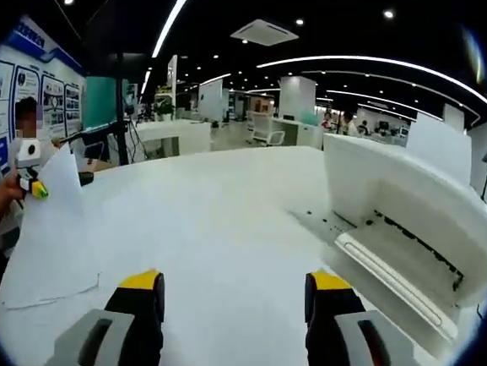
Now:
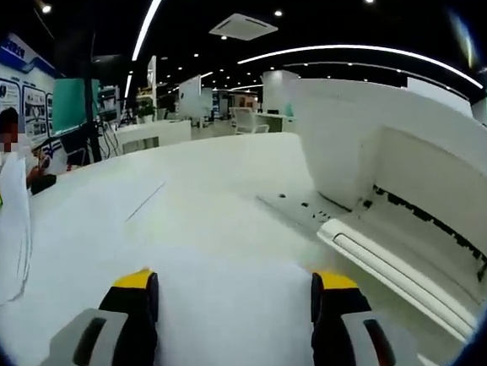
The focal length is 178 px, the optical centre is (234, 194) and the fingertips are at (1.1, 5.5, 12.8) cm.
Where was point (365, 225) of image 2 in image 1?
[366, 238]
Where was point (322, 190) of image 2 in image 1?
[337, 211]
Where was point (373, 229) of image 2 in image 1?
[372, 241]
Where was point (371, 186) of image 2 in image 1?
[373, 210]
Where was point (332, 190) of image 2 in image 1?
[345, 212]
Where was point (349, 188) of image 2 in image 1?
[357, 212]
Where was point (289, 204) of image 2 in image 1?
[314, 220]
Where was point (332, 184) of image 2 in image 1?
[344, 207]
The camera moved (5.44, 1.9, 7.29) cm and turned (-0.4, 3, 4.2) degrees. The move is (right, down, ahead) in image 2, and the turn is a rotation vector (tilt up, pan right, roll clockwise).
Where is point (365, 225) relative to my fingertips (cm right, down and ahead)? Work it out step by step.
In image 1: (366, 238)
Lens distortion: too large to triangulate
Depth ≈ 14.4 cm
Right of the camera ≈ 13.3 cm
Down from the camera ≈ 3.1 cm
Offset = (right, down, depth) - fingertips = (13.3, 3.1, 14.4) - (1.1, 5.5, 12.8) = (12.2, -2.4, 1.6) cm
Between the fingers? no
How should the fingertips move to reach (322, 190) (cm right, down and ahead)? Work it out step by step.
In image 1: (337, 211)
Lens distortion: too large to triangulate
Depth ≈ 22.4 cm
Right of the camera ≈ 12.1 cm
Down from the camera ≈ -0.5 cm
Offset = (right, down, depth) - fingertips = (12.1, -0.5, 22.4) - (1.1, 5.5, 12.8) = (11.0, -6.0, 9.6) cm
Between the fingers? no
